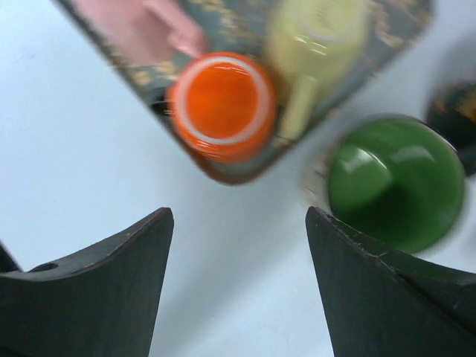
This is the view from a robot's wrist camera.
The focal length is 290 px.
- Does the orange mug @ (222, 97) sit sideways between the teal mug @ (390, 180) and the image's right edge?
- No.
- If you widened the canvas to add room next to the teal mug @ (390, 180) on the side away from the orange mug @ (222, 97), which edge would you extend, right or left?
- Right.
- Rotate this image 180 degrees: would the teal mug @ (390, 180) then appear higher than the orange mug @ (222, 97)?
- Yes.
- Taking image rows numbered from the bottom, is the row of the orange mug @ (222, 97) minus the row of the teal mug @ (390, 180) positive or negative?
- Positive.
